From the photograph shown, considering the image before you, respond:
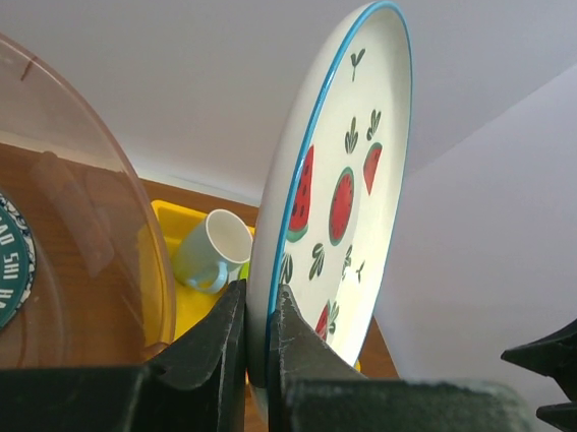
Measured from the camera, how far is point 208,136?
64.1cm

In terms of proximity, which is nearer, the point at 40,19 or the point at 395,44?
the point at 395,44

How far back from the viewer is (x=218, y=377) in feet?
0.253

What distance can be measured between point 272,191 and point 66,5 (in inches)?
16.85

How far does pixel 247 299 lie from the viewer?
0.112 m

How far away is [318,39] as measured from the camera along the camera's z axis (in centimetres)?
54.8

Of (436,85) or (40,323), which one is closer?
(40,323)

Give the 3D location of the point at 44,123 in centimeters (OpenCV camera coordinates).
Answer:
(-24.9, -9.4, 39.9)

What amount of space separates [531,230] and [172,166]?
70.8 cm

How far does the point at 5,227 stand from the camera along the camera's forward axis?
39.7 cm

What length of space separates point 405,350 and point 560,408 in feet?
1.723

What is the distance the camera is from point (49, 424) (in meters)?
0.030

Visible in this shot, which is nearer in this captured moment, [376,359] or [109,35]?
[109,35]

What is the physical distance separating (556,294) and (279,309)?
831 millimetres

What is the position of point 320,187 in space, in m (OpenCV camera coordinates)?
(0.013, -0.012, 0.171)

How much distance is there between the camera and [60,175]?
1.367ft

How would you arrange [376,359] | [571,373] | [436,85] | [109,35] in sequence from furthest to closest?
[376,359] → [436,85] → [571,373] → [109,35]

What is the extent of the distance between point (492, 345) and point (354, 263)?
2.291 feet

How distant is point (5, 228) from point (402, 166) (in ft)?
1.280

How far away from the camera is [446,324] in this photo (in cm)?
87.5

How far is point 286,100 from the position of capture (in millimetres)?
630

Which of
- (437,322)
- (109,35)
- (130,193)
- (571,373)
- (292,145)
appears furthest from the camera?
(437,322)

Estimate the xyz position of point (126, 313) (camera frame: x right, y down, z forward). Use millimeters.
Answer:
(-198, 119, 477)
